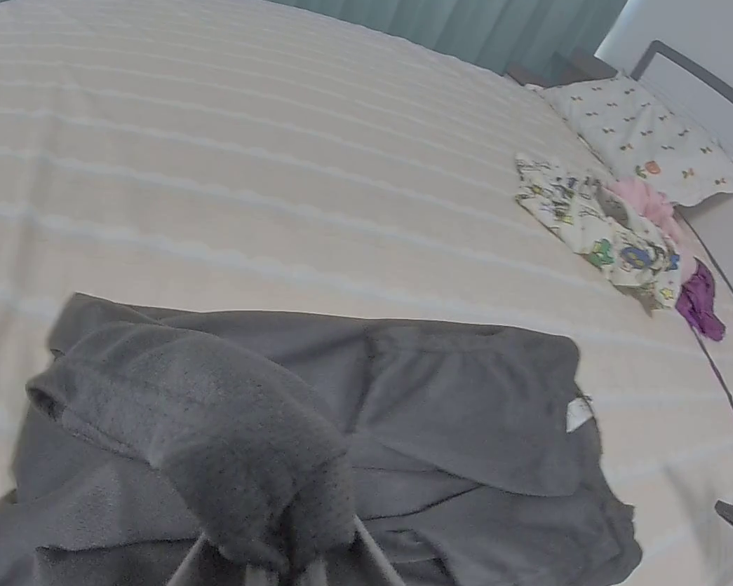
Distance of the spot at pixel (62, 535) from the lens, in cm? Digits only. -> 9.6
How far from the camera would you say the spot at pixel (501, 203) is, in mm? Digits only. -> 496
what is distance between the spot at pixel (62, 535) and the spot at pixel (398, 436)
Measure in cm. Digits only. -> 17.6
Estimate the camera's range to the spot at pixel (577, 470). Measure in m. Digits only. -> 0.253
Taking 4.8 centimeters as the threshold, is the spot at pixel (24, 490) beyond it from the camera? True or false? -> true
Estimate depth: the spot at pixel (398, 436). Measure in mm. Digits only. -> 206
